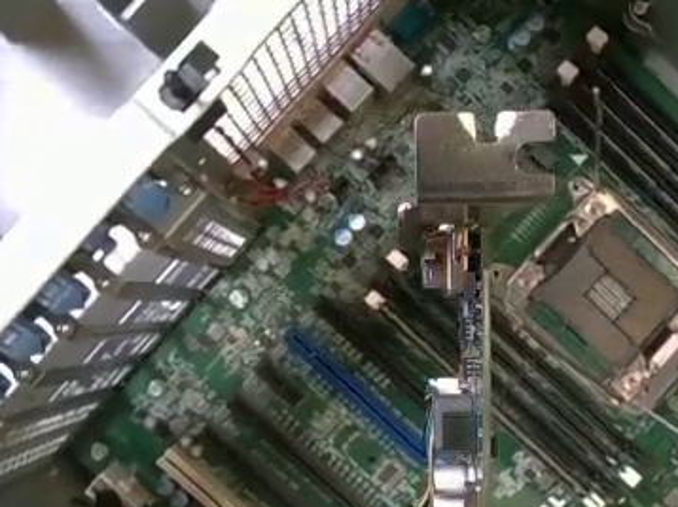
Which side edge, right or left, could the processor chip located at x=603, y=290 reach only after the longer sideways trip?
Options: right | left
left
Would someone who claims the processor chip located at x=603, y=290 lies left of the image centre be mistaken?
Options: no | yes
yes
